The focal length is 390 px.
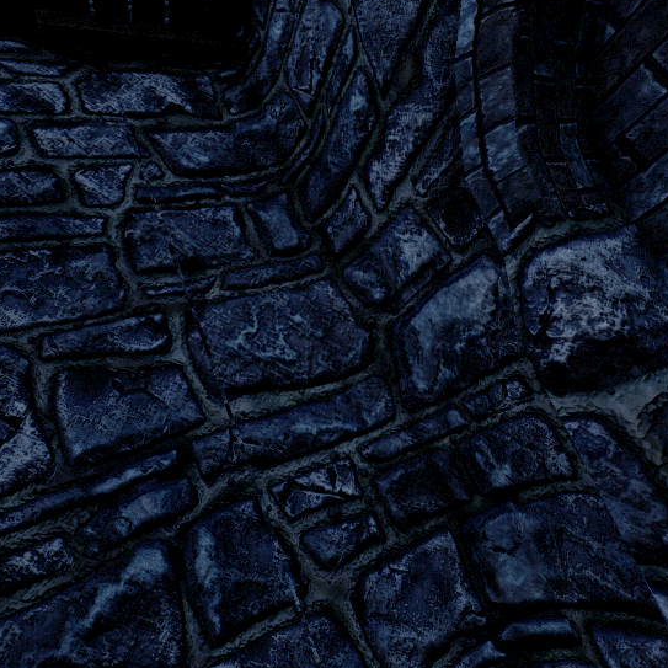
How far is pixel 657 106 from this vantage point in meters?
1.73

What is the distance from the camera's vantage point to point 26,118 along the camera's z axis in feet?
9.12

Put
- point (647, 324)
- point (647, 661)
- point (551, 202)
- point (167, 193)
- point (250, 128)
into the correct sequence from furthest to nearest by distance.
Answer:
point (250, 128) → point (167, 193) → point (647, 661) → point (551, 202) → point (647, 324)

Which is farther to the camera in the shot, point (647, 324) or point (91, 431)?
point (91, 431)

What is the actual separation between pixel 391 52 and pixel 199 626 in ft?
10.5

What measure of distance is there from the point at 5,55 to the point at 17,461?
3.05m

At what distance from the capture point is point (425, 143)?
2.21 m

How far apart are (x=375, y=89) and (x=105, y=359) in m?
2.30

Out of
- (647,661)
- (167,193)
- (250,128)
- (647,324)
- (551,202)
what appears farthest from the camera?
(250,128)

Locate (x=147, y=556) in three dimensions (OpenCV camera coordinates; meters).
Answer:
(-0.93, 1.11, 1.95)

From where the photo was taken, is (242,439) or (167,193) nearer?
(242,439)

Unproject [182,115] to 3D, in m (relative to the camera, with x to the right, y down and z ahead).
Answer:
(-1.29, -1.86, 3.35)

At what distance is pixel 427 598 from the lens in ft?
7.73

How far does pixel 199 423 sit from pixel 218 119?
8.86ft

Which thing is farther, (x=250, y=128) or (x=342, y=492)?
(x=250, y=128)

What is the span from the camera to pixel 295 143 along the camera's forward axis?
328cm

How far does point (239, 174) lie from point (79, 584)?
2.94 metres

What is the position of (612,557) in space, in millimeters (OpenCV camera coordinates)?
(1304, 1052, 1857)

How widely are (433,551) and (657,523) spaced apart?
136cm

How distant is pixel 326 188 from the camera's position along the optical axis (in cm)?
310

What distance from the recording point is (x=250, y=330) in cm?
270

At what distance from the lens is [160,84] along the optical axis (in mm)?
3415

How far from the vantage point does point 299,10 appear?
2893 mm
